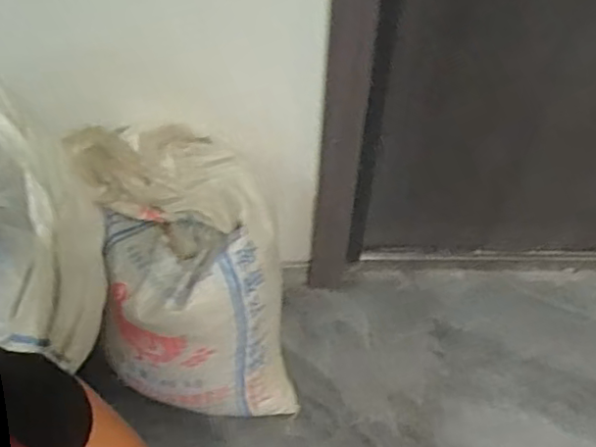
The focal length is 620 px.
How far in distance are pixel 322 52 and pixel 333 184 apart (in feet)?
1.275

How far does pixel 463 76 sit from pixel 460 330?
647 mm

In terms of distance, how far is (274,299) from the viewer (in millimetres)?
1260

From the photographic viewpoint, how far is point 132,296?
46.08 inches

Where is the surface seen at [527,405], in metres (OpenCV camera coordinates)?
(0.542, 0.429, 1.469)

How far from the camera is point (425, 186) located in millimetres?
1618

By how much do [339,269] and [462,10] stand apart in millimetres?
766

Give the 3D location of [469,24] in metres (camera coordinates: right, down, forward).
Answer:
(0.331, -0.384, 1.204)

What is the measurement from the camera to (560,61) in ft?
4.349

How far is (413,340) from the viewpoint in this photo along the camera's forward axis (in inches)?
61.91

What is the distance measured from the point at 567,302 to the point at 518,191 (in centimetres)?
33.0

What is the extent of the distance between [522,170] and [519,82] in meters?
0.283

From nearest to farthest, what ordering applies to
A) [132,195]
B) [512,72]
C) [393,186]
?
[132,195] < [512,72] < [393,186]

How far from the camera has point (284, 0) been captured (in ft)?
3.378

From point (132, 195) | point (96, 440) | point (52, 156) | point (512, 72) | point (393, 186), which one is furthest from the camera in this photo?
point (393, 186)

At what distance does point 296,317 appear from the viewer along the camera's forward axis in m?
1.588

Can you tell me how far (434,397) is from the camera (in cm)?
147.8

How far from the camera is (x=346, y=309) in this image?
1.632 meters

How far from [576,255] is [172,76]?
125.4 centimetres

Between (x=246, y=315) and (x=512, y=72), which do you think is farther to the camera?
(x=512, y=72)

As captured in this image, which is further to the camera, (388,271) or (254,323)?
(388,271)

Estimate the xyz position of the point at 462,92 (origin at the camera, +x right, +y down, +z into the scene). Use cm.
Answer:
(36.5, -29.1, 138.6)
